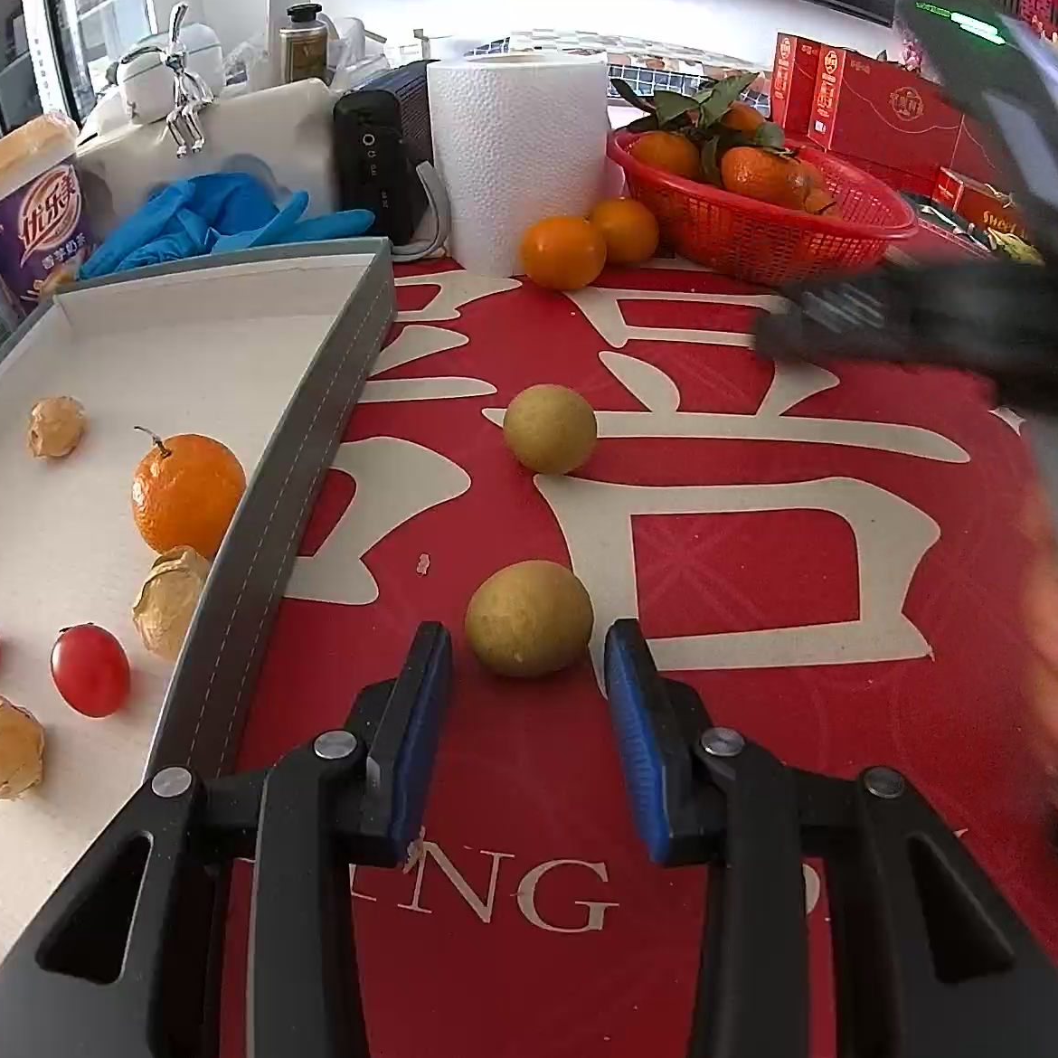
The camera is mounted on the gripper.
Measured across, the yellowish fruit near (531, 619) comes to 1.1 inches.
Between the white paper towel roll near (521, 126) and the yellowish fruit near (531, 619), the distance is 7.5 inches.
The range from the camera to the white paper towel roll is 7.3 inches.
